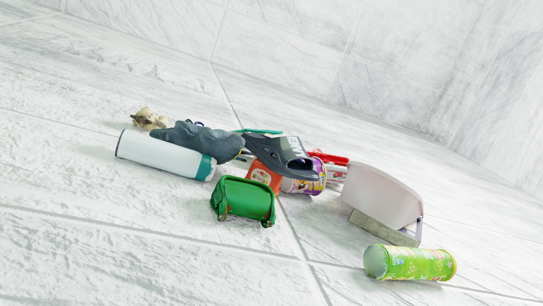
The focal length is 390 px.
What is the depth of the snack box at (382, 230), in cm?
106.1
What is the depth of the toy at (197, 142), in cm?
98.7
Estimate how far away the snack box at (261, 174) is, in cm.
98.7
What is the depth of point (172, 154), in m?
0.866
